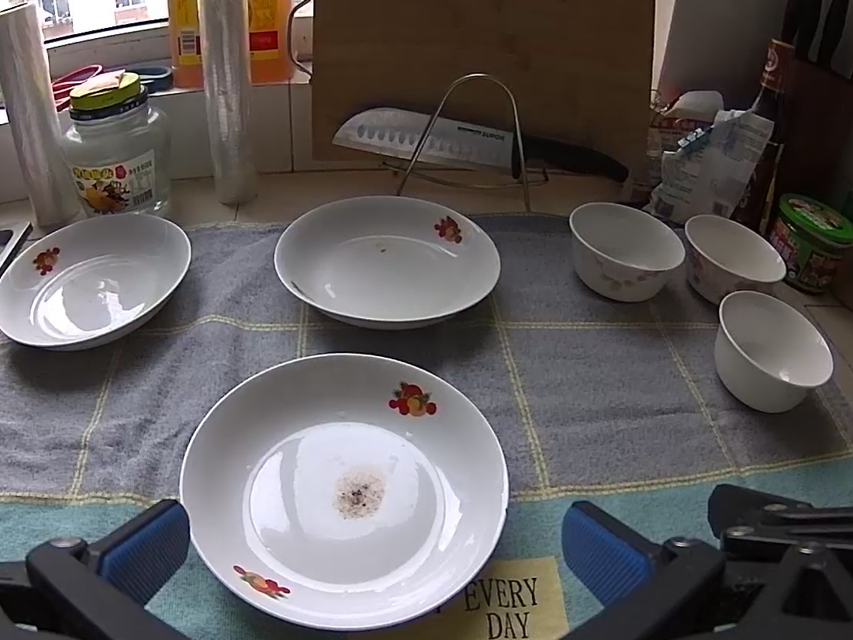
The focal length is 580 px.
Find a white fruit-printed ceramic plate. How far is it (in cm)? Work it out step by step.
Pixel: (346, 486)
Opposite edges: (180, 492), (507, 492)
Apparent span = 507 - 180 = 327 px
Actual span ≈ 17.9 cm
Depth = focal length * actual span / apparent span = 580 * 17.9 / 327 = 31.7 cm
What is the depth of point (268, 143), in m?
0.605
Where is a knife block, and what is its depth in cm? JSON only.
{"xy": [820, 102], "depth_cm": 47.6}
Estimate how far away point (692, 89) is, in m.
0.576
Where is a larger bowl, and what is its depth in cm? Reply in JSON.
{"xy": [777, 350], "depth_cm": 41.0}
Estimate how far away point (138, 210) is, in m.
0.536
